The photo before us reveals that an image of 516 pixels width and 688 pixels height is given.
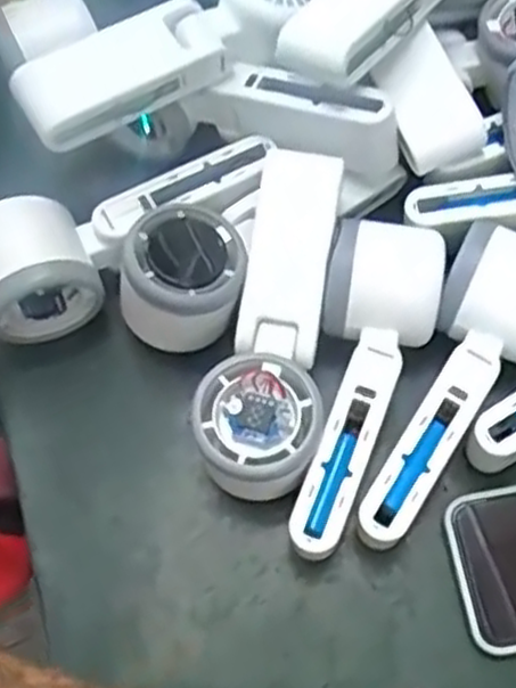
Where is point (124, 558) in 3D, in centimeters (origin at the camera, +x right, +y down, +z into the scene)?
(-6.6, 10.6, 40.9)

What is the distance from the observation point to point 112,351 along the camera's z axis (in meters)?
0.44

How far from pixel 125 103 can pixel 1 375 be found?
0.15 meters

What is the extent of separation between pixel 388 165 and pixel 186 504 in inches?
7.91

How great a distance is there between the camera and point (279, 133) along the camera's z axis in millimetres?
438

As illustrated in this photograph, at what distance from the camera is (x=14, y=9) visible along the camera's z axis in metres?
0.48

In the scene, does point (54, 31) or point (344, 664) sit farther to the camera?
point (54, 31)

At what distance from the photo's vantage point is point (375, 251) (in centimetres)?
39.9

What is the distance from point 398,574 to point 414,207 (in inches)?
7.26

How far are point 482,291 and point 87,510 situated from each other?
0.22 meters

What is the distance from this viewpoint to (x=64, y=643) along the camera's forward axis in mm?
398

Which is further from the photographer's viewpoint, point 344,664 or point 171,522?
point 171,522

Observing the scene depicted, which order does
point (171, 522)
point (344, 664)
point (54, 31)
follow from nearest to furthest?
point (344, 664), point (171, 522), point (54, 31)

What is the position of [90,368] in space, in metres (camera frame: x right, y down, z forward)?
(-0.088, 0.013, 0.441)

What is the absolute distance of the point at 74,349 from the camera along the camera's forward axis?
1.452ft

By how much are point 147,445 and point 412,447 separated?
0.14m

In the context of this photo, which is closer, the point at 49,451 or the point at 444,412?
the point at 444,412

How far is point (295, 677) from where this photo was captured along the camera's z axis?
369 millimetres

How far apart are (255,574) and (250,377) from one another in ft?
0.32

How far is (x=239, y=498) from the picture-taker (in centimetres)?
39.9

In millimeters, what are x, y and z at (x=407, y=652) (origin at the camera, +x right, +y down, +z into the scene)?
(69, 143, 375)

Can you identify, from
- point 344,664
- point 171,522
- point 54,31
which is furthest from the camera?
point 54,31

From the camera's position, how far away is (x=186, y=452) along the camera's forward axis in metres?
0.42
